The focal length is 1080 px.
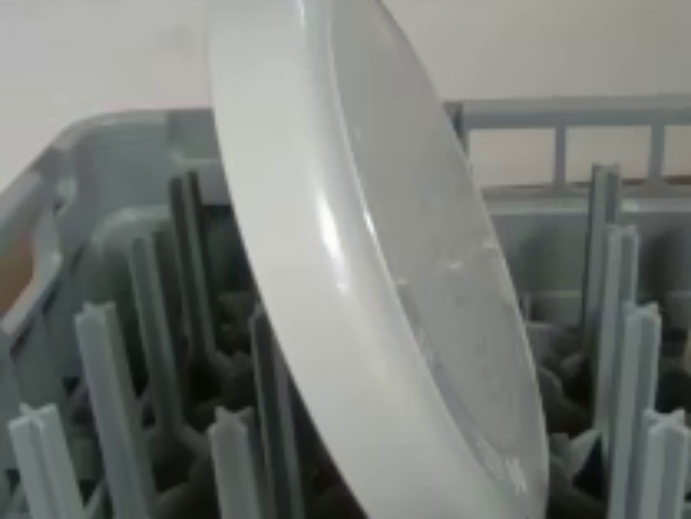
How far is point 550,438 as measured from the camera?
383 millimetres

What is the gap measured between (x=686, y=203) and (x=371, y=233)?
0.256m

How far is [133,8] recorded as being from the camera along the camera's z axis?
57.8 centimetres

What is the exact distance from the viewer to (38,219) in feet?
1.354

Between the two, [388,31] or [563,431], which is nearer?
[388,31]

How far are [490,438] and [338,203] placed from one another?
0.256ft

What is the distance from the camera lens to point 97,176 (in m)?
0.458

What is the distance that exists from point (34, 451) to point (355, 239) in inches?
4.45

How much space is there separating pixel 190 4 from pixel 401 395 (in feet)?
1.313

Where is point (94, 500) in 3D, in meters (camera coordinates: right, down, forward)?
(-0.084, 0.081, 0.358)

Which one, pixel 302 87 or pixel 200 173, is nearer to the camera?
pixel 302 87

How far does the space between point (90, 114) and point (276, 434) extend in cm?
33.1

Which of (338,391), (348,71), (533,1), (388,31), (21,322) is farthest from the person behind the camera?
(533,1)

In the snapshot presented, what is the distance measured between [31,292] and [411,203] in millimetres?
179

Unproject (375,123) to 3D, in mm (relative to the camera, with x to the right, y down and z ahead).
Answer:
(7, -33, 265)

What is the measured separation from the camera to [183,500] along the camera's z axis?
36.3 cm

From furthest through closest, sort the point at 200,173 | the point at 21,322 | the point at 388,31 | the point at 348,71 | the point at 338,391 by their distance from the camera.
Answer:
the point at 200,173
the point at 21,322
the point at 388,31
the point at 348,71
the point at 338,391

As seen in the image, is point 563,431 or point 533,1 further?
point 533,1

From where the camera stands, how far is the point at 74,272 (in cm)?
42.8

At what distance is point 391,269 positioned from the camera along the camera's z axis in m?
0.228

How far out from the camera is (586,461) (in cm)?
37.4

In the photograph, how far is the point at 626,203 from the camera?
0.450 meters

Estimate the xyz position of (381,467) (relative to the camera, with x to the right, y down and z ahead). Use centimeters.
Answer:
(0.8, 4.4, 22.6)
